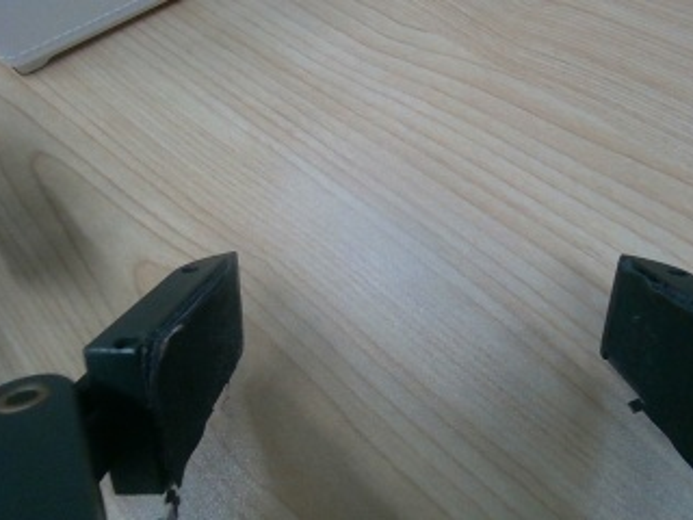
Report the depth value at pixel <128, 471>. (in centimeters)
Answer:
6.1 cm.
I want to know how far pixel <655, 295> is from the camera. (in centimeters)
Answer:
7.5 cm.
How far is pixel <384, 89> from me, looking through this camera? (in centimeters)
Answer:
15.8 cm.
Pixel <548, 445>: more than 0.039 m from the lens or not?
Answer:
Yep.
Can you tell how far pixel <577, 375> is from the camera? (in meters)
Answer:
0.103 m.
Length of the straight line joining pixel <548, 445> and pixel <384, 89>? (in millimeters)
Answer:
118 mm.
